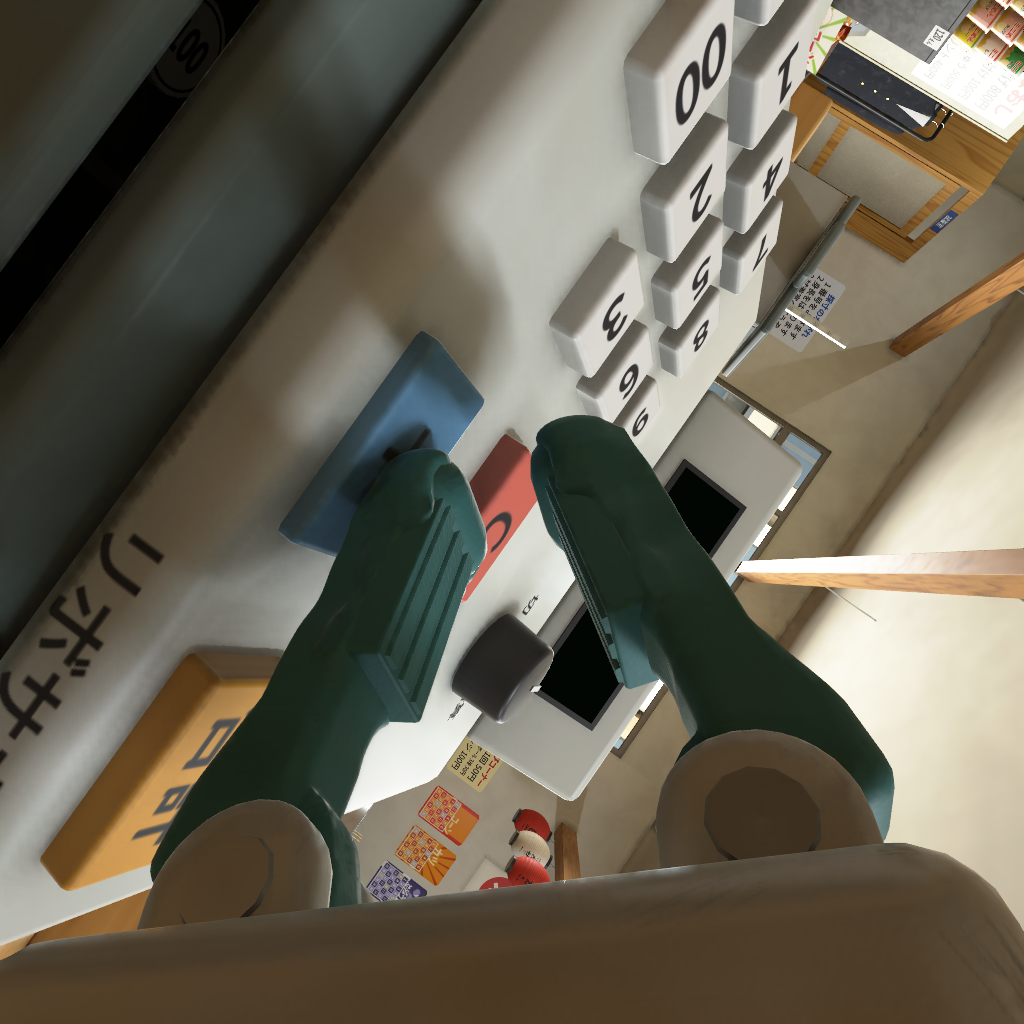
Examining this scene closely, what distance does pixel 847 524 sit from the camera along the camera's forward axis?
5973mm

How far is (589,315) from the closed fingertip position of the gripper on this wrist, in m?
0.042

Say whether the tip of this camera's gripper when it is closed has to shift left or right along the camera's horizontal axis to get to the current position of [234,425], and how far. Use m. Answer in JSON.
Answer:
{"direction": "left", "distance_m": 0.038}

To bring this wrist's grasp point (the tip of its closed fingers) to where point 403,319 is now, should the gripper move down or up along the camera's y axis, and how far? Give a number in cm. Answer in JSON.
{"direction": "up", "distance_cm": 2.4}

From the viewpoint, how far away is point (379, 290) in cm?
10.2

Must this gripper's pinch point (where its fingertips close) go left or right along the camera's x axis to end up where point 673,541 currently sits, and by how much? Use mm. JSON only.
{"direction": "right", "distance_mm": 22}

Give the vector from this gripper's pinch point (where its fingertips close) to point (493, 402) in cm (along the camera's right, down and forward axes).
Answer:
(-0.3, -1.8, 2.1)

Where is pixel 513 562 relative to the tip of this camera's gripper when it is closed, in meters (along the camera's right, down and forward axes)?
(0.001, 0.019, 0.091)

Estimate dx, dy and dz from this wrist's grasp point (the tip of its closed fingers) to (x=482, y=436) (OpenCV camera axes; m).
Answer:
(-0.005, -0.011, 0.026)

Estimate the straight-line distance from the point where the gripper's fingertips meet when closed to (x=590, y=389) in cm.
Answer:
6.0

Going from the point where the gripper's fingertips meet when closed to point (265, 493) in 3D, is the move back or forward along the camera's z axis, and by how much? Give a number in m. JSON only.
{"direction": "back", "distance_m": 0.020}

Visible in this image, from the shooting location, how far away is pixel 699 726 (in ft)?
0.243

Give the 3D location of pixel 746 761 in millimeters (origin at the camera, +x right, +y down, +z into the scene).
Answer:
(21, 23, 65)

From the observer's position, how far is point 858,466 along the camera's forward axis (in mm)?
6006

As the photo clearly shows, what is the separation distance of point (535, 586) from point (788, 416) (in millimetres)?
6318

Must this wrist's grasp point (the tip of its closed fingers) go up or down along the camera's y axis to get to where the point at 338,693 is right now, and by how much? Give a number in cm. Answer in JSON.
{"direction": "down", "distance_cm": 2.7}

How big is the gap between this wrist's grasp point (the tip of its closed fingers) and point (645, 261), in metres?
0.076

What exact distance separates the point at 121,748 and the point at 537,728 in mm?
266

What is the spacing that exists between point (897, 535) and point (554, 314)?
564.1 cm

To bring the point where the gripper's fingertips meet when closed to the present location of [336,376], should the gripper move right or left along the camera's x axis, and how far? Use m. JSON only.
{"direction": "left", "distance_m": 0.024}
